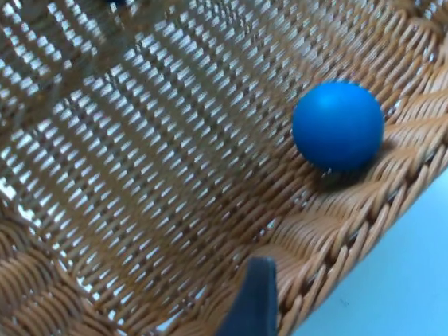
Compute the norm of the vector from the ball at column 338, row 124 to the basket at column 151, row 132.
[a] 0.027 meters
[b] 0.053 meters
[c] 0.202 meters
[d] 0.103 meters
d
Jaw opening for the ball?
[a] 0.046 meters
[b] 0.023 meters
a
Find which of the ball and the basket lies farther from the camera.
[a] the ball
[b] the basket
b
